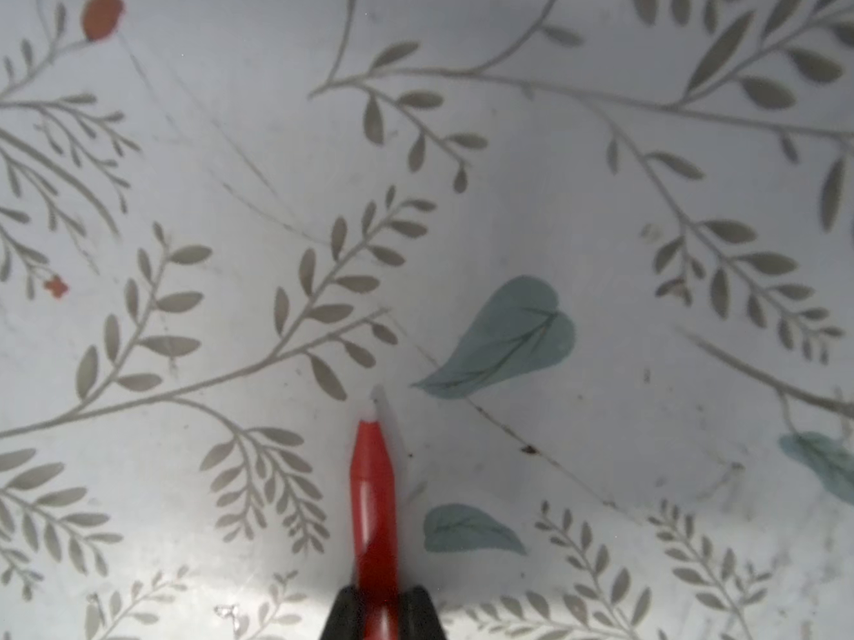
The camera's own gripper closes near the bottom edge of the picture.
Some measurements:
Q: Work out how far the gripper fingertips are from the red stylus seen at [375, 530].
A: 2.0 cm
